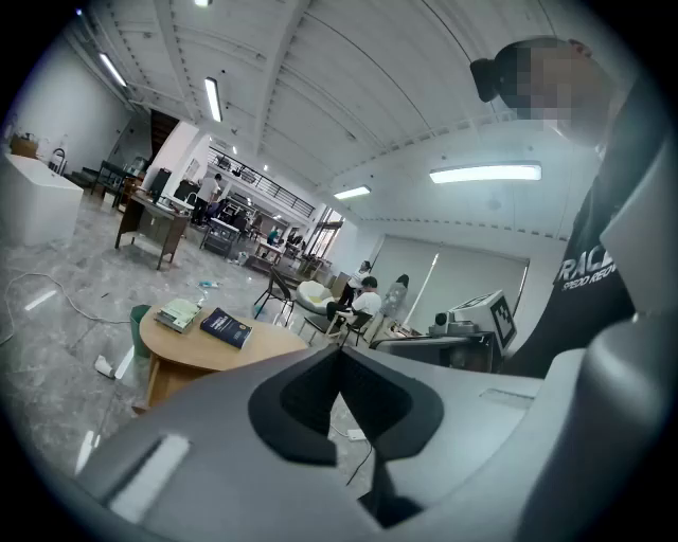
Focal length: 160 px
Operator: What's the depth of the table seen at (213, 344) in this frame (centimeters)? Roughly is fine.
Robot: 63 centimeters.
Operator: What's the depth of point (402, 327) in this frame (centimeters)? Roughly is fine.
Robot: 321 centimeters.
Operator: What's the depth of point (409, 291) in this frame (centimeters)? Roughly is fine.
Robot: 344 centimeters.
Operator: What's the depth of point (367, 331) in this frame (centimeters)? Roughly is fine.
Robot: 315 centimeters.
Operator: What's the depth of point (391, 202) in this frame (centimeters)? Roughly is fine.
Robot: 341 centimeters.
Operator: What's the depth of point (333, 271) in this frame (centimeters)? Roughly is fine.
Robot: 562 centimeters.
